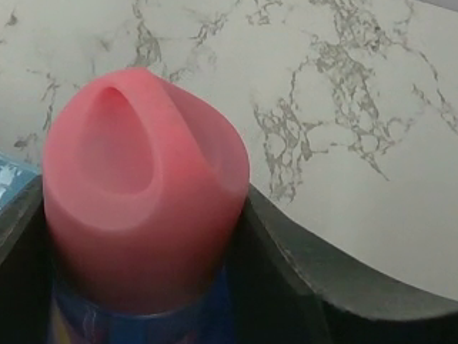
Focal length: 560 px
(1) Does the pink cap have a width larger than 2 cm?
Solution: Yes.
